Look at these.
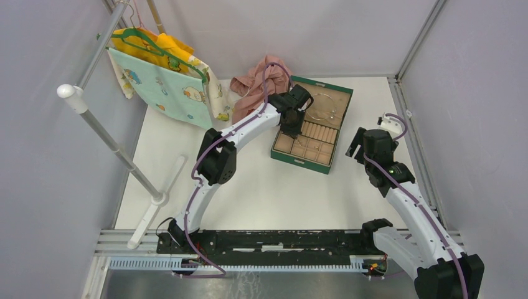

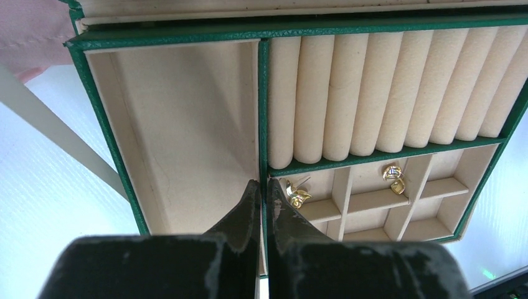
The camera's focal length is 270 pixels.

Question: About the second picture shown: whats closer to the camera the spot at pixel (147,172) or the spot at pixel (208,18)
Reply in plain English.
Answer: The spot at pixel (208,18).

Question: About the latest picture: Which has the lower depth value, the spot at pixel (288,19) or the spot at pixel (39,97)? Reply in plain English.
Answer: The spot at pixel (288,19) is nearer.

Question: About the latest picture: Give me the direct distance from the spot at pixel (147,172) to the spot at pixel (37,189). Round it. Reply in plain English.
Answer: I get 11 cm.

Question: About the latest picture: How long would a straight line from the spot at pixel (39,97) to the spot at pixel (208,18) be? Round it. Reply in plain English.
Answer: Somewhere around 14 cm.

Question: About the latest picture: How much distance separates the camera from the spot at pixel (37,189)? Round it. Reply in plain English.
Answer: I'd say 19 cm.

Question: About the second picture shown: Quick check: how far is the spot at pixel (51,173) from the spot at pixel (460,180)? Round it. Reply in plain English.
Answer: Best guess: 29 cm.

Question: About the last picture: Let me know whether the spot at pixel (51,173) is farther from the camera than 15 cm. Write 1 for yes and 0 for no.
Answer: 1

